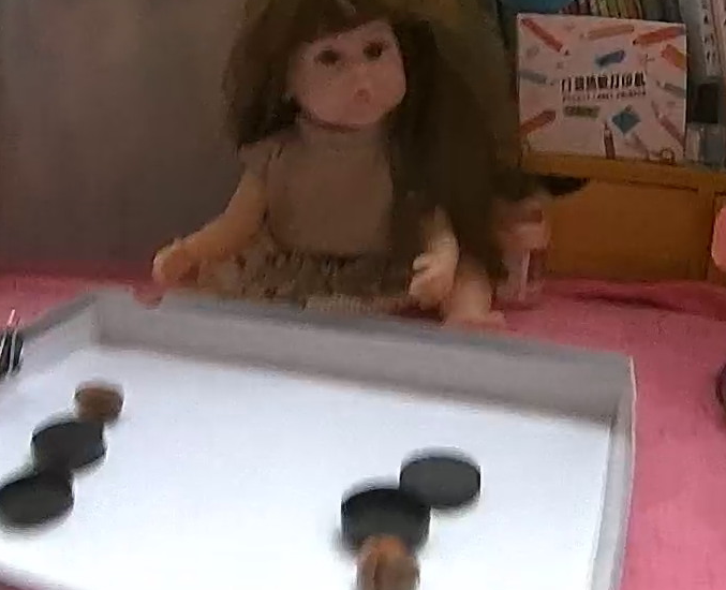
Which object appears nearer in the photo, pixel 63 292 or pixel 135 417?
pixel 135 417

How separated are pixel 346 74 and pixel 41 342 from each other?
22.5 centimetres

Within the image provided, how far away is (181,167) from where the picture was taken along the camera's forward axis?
569 millimetres

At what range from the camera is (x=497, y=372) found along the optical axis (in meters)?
0.384

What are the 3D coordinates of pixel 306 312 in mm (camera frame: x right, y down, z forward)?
(-30, 9, 420)

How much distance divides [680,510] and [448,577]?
0.109m

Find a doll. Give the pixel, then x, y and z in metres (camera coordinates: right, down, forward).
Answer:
(358, 173), at (-0.002, -0.073, 0.474)

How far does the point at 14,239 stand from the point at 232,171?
190mm

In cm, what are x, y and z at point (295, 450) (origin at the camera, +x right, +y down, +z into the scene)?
(-2.9, 6.8, 34.5)

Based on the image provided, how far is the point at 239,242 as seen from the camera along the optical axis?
508 millimetres

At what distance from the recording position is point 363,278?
0.485m

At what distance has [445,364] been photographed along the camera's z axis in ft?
1.286

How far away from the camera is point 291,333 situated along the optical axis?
0.416 meters

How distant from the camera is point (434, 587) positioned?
0.859 feet

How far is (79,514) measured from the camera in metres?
0.296

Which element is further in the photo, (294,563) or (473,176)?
(473,176)

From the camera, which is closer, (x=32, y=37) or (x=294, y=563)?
(x=294, y=563)

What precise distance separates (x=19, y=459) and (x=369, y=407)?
16.6 centimetres

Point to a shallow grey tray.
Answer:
(620,431)
